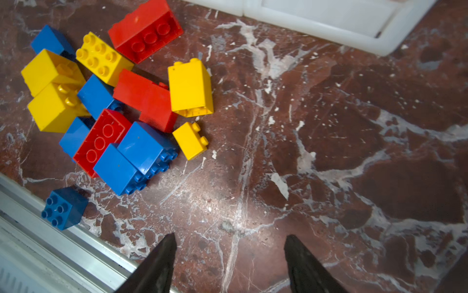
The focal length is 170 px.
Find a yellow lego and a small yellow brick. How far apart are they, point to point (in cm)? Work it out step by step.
Yellow lego: at (189, 76), depth ~ 14.8 cm
Small yellow brick: at (192, 144), depth ~ 16.5 cm
Offset across the image ~ 5.7 cm
Depth offset = 16.5 - 14.8 = 1.7 cm
Straight-line distance = sqrt(offset across the image**2 + depth offset**2) = sqrt(5.7**2 + 1.7**2) = 5.9 cm
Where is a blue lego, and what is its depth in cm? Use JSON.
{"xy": [65, 204], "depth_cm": 18.6}
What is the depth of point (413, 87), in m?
0.148
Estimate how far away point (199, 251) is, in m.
0.181
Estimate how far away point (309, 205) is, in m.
0.163
